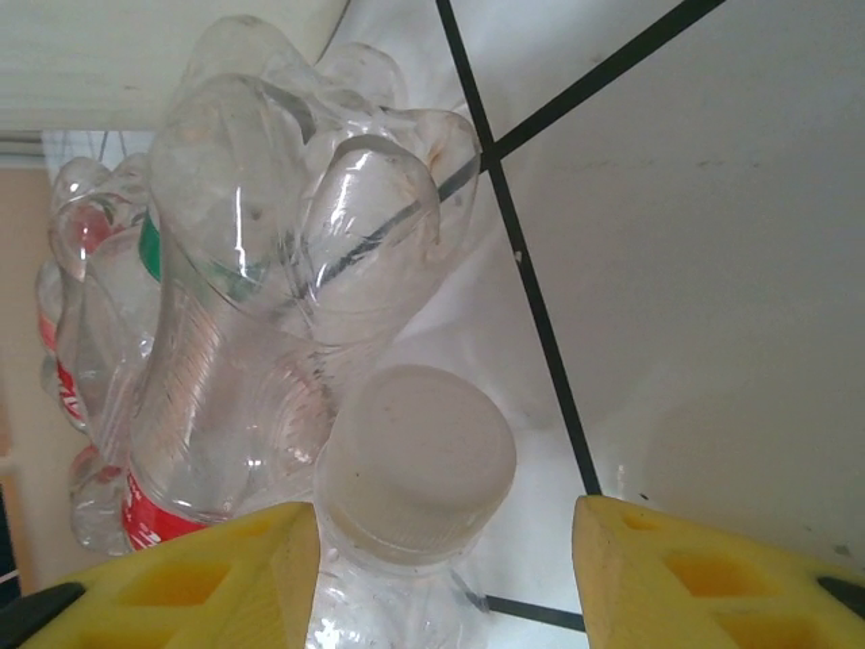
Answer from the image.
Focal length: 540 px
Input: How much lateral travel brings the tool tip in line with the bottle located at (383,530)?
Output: Left: 10 millimeters
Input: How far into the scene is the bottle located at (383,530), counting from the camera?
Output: Roughly 82 millimeters
